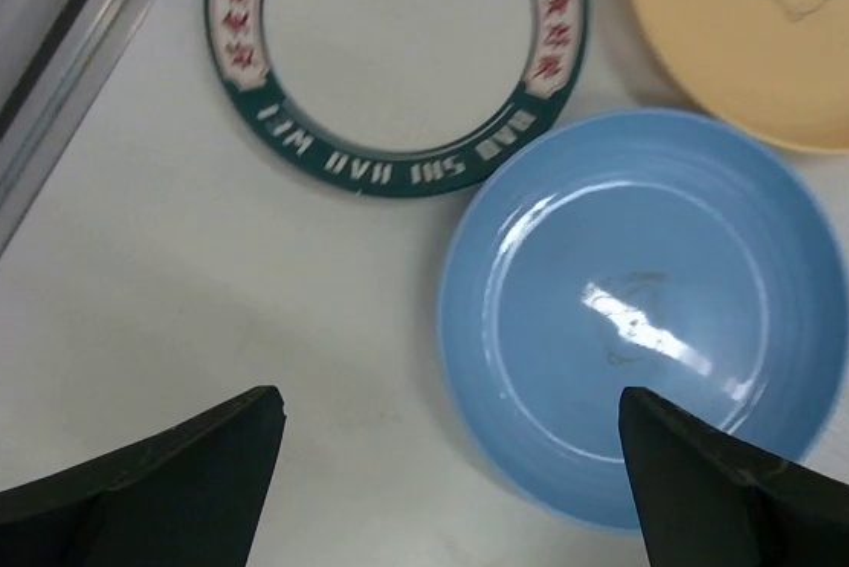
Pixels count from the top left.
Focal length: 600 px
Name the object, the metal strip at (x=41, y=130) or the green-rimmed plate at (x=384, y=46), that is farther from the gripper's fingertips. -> metal strip
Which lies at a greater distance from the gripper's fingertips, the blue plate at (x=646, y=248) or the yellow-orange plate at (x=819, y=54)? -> yellow-orange plate
